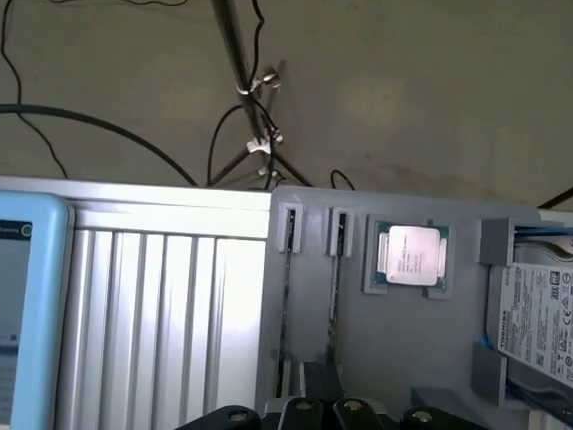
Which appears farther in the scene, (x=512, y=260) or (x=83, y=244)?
(x=83, y=244)

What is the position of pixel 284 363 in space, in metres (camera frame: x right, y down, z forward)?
(-0.001, 0.103, 0.271)

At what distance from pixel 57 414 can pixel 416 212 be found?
314 millimetres

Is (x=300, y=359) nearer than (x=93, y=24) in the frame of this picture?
Yes

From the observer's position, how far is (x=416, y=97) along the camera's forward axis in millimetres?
1195

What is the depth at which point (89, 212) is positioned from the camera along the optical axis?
0.304 m

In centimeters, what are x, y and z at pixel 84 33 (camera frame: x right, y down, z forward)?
(-61.1, -54.9, 119.6)

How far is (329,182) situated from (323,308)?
891 millimetres

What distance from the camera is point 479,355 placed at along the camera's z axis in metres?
0.282

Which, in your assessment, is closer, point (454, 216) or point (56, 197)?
point (56, 197)

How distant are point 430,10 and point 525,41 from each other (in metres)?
0.310

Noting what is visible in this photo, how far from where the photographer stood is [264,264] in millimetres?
300

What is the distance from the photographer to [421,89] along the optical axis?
1198 millimetres

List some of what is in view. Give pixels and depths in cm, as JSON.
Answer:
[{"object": "ram", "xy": [332, 301], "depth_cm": 28.5}]

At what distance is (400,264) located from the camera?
28.2 cm

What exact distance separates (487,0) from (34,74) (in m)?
1.404

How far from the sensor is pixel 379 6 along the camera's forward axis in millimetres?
1219

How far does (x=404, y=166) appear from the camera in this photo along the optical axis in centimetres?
117.5
